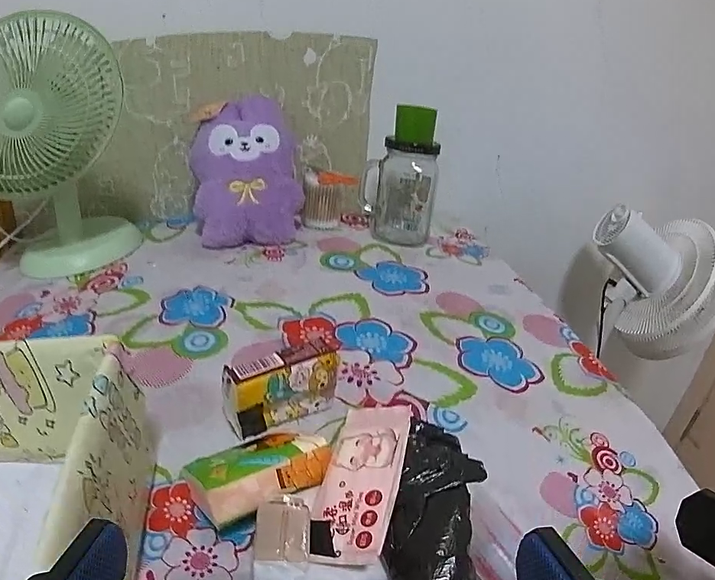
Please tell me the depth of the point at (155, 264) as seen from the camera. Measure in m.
0.531

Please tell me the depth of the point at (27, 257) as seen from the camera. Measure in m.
0.503

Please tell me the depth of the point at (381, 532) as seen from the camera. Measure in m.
0.194

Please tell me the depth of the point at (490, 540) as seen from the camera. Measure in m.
0.232

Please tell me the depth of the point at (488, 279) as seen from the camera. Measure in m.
0.568

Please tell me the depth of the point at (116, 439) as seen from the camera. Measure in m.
0.187

